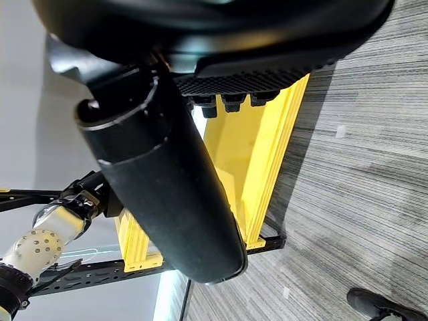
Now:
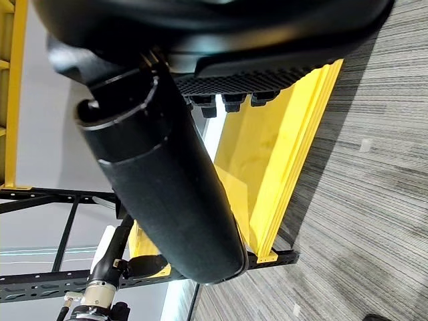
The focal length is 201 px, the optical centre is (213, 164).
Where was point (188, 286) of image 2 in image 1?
[180, 282]
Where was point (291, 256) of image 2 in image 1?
[278, 241]
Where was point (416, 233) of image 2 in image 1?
[389, 209]
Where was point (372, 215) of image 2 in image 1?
[350, 195]
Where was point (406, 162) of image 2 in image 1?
[377, 145]
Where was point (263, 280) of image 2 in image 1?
[253, 268]
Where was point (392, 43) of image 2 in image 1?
hidden
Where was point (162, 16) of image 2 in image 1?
on the gripper
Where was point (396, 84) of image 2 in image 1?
[365, 73]
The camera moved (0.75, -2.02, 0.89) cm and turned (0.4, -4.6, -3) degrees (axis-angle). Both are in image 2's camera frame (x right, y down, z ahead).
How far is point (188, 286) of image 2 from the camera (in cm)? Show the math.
Same point in image 1: (180, 282)
Lens distortion: small
Without the rotation = (180, 282) rotated by (-0.4, 4.6, 3) degrees = (190, 281)
Disparity in y = 281 − 286 = -5 px, too small to triangulate
Estimated depth ≈ 140.3 cm
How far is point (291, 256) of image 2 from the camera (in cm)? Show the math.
Same point in image 1: (278, 241)
Lens distortion: small
Without the rotation = (278, 241) rotated by (-0.4, 4.6, 3) degrees = (292, 249)
Disparity in y = 249 − 256 = -7 px, too small to triangulate
Estimated depth ≈ 72.2 cm
